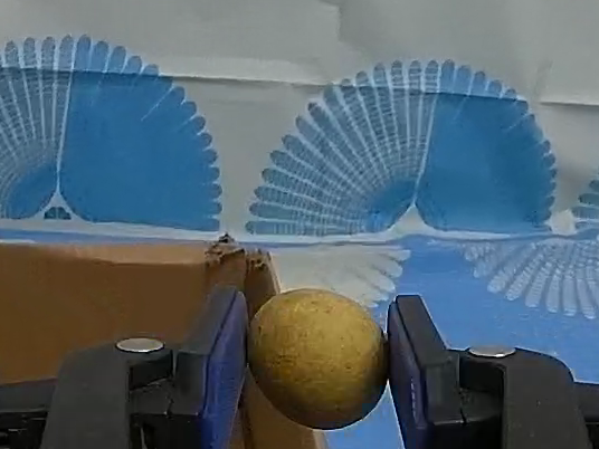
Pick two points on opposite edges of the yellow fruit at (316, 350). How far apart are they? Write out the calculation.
Actual size ≈ 2.3 cm
Endpoints: (316, 289), (316, 428)
Apparent size = 428 − 289 = 139 px
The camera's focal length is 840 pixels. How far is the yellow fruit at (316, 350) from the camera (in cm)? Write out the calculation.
Depth = focal length × actual size ÷ apparent size = 840 × 2.3 ÷ 139 = 13.9 cm
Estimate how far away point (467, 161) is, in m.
0.720
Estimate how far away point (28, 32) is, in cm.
63.7
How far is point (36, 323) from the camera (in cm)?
42.6
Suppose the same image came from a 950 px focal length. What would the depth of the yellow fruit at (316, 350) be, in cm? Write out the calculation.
Depth = focal length × actual size ÷ apparent size = 950 × 2.3 ÷ 139 = 15.7 cm
